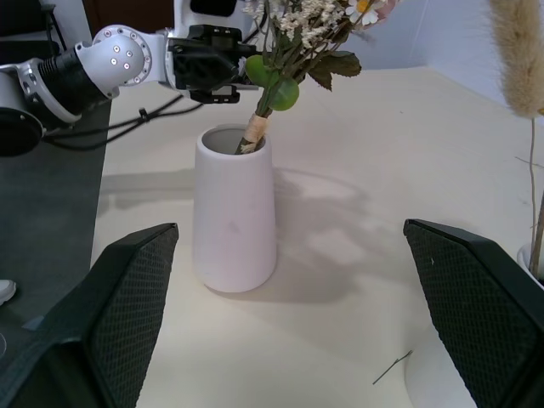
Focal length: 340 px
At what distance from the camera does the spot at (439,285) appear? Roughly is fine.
0.08 m
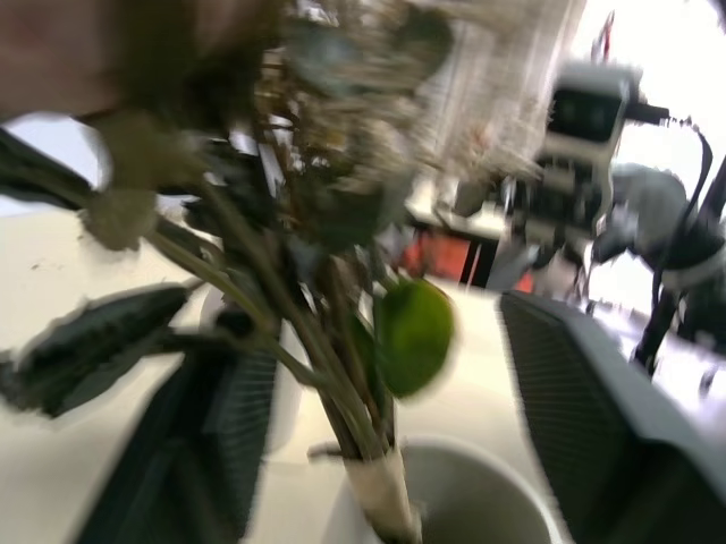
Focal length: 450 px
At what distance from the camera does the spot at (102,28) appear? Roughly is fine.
0.07 m
